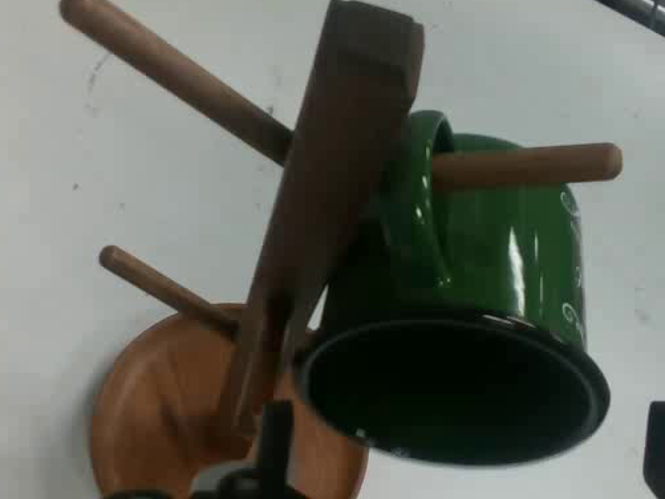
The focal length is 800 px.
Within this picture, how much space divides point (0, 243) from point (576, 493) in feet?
1.19

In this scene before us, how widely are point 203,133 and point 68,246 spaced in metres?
0.12

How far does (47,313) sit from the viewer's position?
0.46m

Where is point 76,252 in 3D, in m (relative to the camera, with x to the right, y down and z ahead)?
(-0.150, 0.002, 0.476)

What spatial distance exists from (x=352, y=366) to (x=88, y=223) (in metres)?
0.28

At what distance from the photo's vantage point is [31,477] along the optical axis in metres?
0.41

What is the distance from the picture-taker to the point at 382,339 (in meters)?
0.28

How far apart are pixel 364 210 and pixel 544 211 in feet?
0.20

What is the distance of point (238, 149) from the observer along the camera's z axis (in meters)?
0.54

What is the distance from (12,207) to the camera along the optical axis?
48.2cm

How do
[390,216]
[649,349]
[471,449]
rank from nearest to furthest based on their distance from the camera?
[390,216] < [471,449] < [649,349]

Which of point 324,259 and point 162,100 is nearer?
point 324,259

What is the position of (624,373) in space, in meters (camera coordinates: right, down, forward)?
(0.187, 0.080, 0.513)

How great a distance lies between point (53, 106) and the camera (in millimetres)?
521

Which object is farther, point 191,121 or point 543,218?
point 191,121

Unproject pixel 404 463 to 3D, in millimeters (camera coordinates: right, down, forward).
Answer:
(41, 122, 454)

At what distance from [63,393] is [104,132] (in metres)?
0.17

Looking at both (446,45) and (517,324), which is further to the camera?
(446,45)

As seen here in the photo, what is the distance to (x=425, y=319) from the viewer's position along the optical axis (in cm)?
20.6

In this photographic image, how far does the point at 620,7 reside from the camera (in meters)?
0.89

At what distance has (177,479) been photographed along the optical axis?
419mm

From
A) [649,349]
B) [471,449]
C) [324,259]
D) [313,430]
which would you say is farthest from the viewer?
[649,349]

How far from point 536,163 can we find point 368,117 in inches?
1.80
